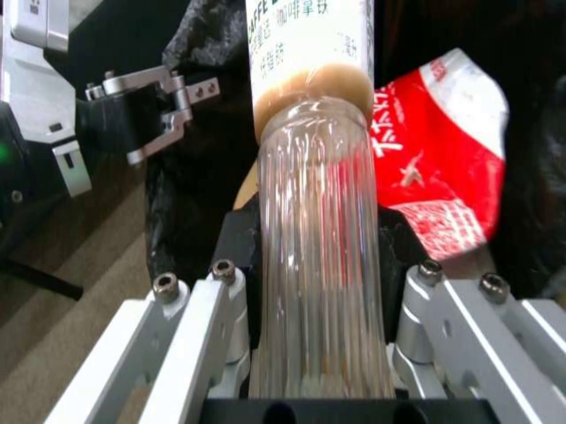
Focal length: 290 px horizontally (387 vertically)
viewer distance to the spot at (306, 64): 0.11 m
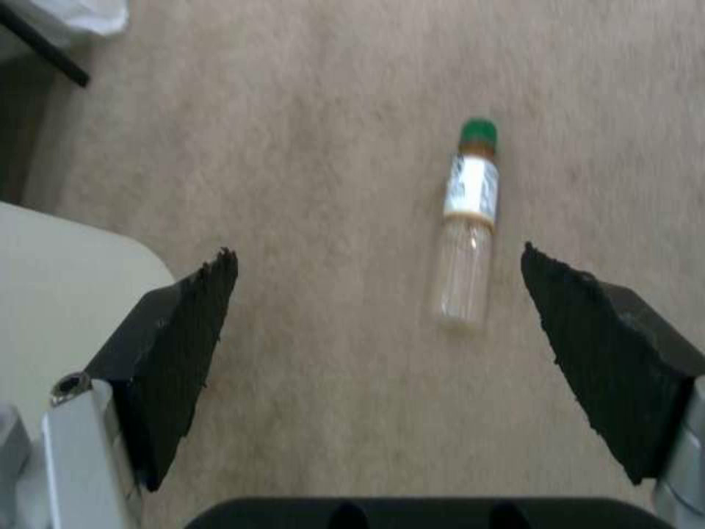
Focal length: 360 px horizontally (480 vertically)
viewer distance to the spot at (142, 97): 0.65 m
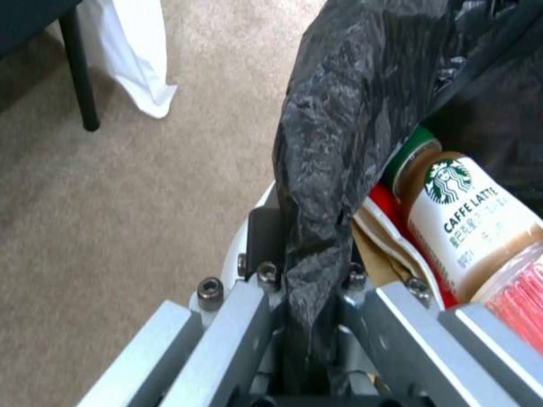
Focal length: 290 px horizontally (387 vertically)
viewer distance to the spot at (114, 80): 0.57 m
